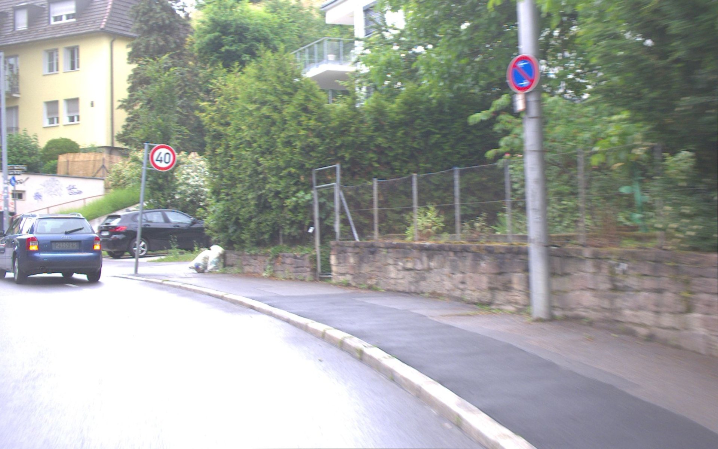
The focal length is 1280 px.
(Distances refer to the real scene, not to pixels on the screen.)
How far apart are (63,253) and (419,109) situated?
7574 mm

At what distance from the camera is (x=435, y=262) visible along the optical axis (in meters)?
18.6

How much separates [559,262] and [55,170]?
51.6 metres

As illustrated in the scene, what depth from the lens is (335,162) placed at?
24832 millimetres

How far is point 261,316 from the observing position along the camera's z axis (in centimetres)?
1715

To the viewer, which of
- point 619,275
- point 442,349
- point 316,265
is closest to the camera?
point 442,349

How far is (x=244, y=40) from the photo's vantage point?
6639 centimetres

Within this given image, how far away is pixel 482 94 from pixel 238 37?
4141 centimetres

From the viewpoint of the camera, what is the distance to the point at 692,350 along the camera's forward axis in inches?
433

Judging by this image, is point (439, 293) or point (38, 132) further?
point (38, 132)

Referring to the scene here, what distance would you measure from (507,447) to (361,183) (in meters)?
17.6

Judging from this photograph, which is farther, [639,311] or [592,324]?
[592,324]

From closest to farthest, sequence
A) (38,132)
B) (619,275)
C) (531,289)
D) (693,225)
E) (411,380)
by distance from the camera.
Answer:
(411,380), (693,225), (619,275), (531,289), (38,132)

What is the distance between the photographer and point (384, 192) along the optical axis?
25.2 metres

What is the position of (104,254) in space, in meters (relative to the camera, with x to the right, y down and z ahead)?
(-5.04, 0.69, 25.59)

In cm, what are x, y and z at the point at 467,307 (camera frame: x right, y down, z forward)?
(147, 114, 1694)

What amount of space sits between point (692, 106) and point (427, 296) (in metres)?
9.26

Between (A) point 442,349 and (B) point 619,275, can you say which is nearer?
(A) point 442,349

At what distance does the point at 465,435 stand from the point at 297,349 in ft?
16.8

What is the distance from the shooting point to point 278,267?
26.5 m

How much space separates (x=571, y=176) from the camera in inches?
874

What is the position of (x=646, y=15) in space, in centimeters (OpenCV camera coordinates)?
(239, -167, 1057)

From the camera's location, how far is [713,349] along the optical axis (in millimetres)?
10578
